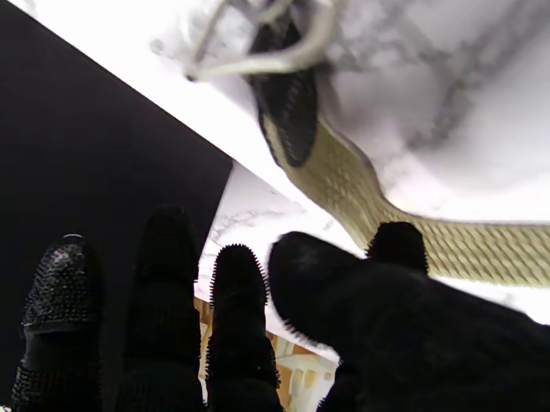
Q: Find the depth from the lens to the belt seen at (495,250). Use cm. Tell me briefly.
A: The belt seen at (495,250) sits about 19.7 cm away.
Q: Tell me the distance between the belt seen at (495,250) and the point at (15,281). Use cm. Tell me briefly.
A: My estimate is 21.4 cm.
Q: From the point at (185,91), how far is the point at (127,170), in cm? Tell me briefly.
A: Best guess: 4.5 cm.
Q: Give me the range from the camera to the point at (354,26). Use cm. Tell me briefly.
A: About 12.9 cm.
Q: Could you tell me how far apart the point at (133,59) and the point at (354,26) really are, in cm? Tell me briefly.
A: 9.4 cm
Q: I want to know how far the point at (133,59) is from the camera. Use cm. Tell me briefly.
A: Approximately 16.4 cm.
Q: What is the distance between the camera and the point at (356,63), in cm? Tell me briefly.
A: About 14.2 cm from the camera.
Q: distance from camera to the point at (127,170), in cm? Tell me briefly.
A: Depth: 17.1 cm.
